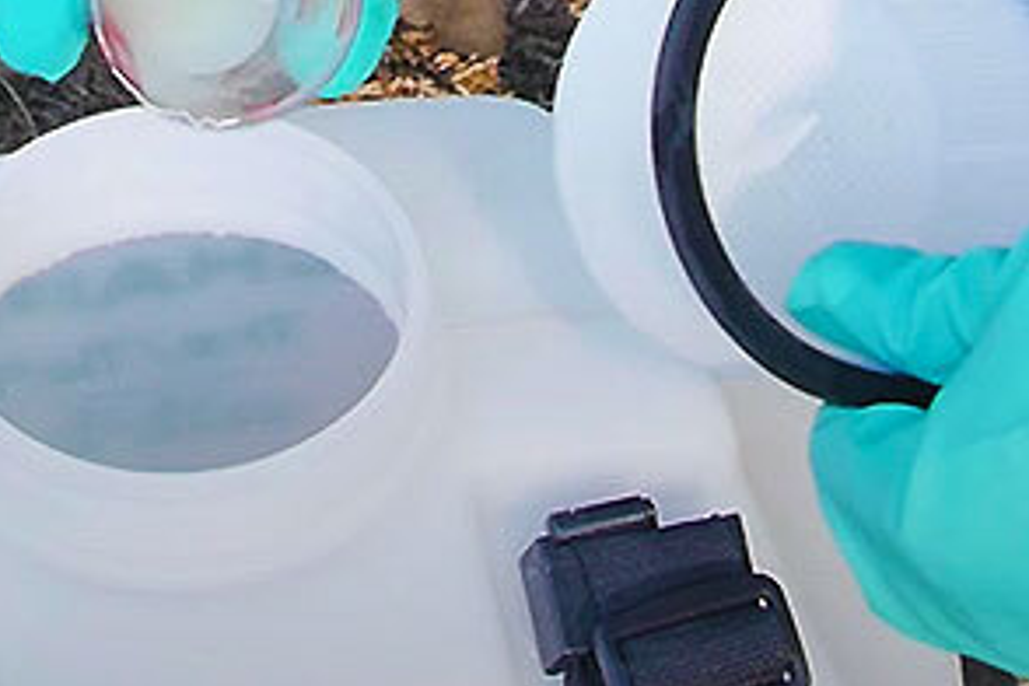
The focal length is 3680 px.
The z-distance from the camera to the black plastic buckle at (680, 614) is 83 cm.
